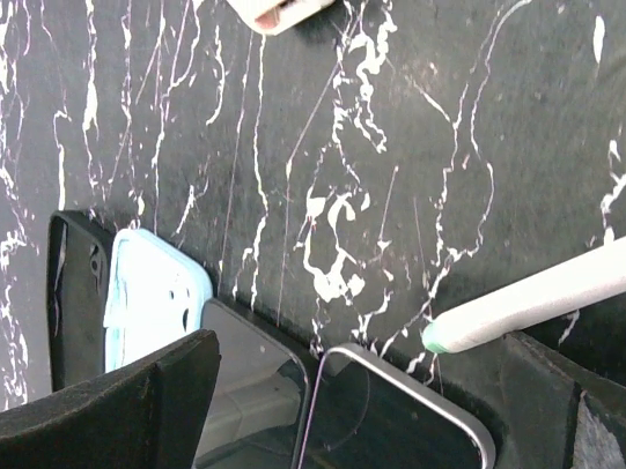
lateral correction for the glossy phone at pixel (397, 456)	right
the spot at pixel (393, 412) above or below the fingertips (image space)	below
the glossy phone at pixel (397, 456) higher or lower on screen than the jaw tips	lower
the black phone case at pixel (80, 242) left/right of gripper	left
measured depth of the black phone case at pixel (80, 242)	11.9 inches
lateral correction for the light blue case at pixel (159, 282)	left
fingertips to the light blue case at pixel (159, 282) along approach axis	3.3 inches
